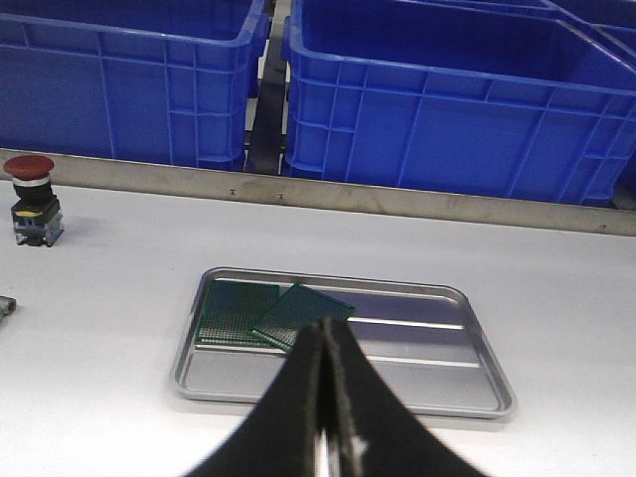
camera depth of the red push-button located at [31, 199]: 0.430 m
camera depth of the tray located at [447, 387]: 0.354 m
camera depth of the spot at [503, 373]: 0.365 m
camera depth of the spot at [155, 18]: 0.751 m
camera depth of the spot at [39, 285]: 0.401 m
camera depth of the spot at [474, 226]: 0.591 m
